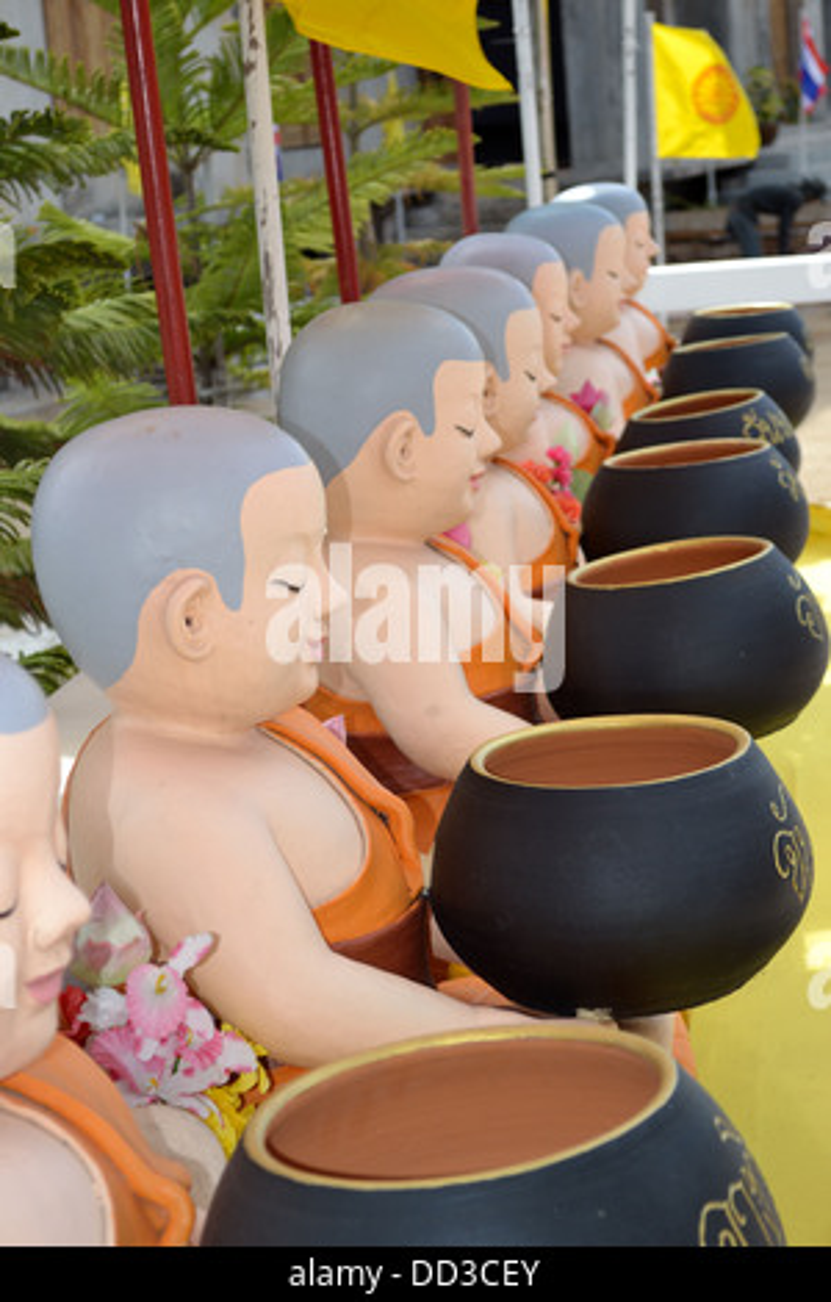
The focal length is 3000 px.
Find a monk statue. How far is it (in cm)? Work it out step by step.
Position in the image: (239, 660)
Edges: (217, 411), (300, 1070)
Span in pixels = sqrt((300 - 217)^2 + (1070 - 411)^2) = 664 px
Physical span ≈ 58.6 cm
Depth = focal length * physical span / span in pixels = 3000 * 58.6 / 664 = 264.8 cm
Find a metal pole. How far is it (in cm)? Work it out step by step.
Position in the image: (336, 170)
Edges: (317, 42), (353, 300)
Span in pixels = sqrt((353 - 317)^2 + (300 - 42)^2) = 260 px
Physical span ≈ 31.7 cm
Depth = focal length * physical span / span in pixels = 3000 * 31.7 / 260 = 365.8 cm
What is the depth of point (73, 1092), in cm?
229.7
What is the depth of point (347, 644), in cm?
326.5
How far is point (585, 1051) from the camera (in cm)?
217.9
